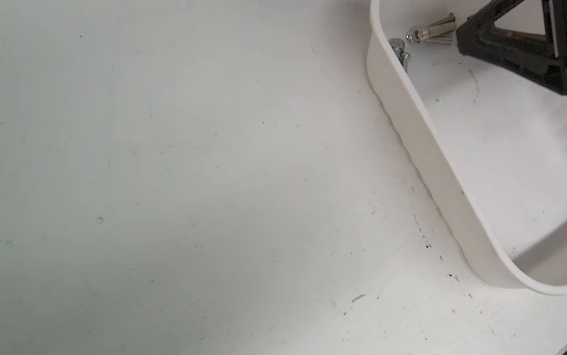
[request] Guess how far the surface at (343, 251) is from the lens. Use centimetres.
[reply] 30.5 centimetres
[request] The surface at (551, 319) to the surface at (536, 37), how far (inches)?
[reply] 7.9 inches
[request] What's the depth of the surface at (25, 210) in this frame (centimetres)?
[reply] 30.9 centimetres
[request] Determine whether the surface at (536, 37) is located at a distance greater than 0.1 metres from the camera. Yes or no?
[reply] Yes
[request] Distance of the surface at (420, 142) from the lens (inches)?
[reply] 11.6 inches
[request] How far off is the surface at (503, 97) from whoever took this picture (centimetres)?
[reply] 34.9 centimetres
